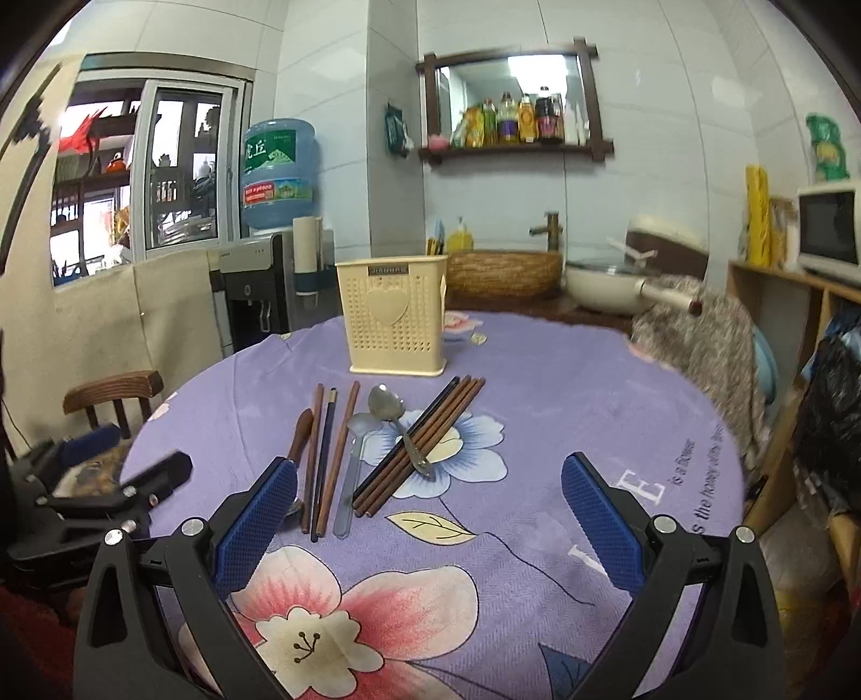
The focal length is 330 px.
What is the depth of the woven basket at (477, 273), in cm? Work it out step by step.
True size ≈ 12.6 cm
Edges: (503, 296), (504, 250)
Size in the image = √((504 − 503)² + (296 − 250)²) = 46 px
Distance from the camera = focal length × true size ÷ size in the image = 330 × 12.6 ÷ 46 = 90.4 cm
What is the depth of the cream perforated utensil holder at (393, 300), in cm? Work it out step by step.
True size ≈ 13.2 cm
Edges: (344, 316), (443, 316)
Size in the image = 443 − 344 = 99 px
Distance from the camera = focal length × true size ÷ size in the image = 330 × 13.2 ÷ 99 = 44.0 cm
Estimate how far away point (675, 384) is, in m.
0.342
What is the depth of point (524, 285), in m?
0.871
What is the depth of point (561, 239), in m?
1.126
